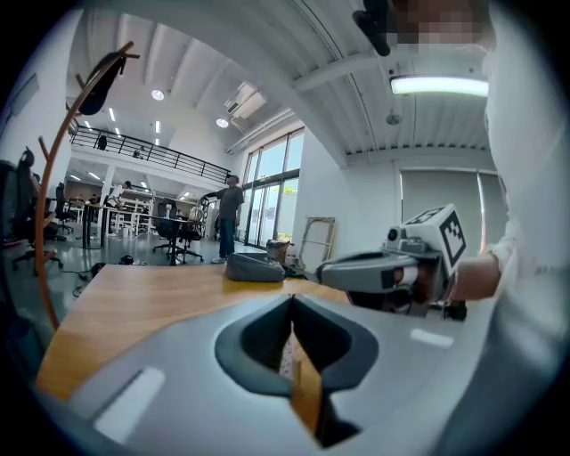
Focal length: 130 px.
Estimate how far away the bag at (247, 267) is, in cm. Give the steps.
Actual size ≈ 29.7 cm
Edge pixels: (225, 267), (281, 267)
Size in the image = 281 - 225 = 56 px
Distance from the camera = focal length · actual size / size in the image = 130 · 29.7 / 56 = 68.9 cm
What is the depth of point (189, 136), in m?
4.29
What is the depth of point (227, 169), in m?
5.88
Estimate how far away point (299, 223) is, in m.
3.37
